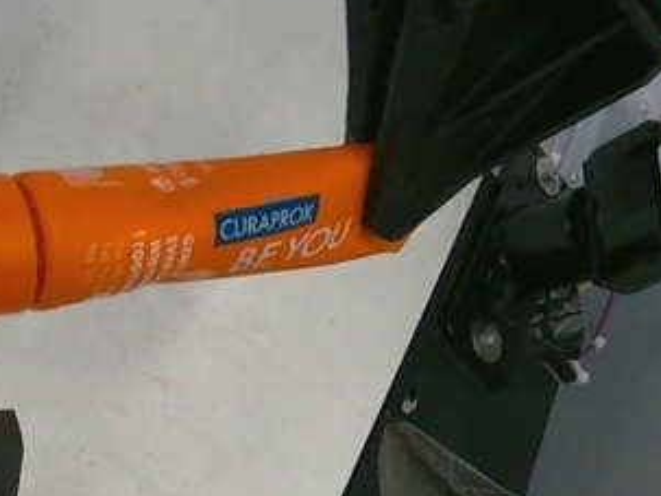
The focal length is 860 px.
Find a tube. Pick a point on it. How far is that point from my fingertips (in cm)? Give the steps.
Where the fingertips would meet: at (195, 438), depth ≈ 14.9 cm
Tube: at (121, 239), depth ≈ 17.5 cm
Forward = object depth - fingertip depth = 17.5 - 14.9 = 2.6 cm
Right of the fingertips ≈ -1.6 cm
Down from the fingertips ≈ -3.7 cm
Straight-line distance = √(forward² + right² + down²) = √(2.6² + (-1.6)² + (-3.7)²) = 4.8 cm
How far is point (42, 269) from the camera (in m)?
0.166
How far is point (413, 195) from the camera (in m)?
0.217
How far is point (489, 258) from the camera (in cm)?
57.4
